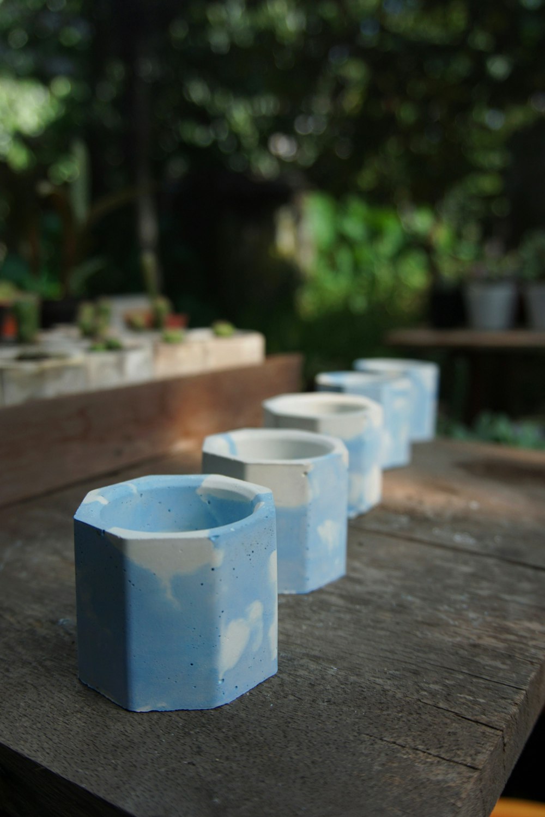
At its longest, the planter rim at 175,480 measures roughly 8.1 centimetres.
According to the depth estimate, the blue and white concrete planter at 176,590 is 41.6 centimetres from the camera.
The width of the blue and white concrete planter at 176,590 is 7.8 centimetres.
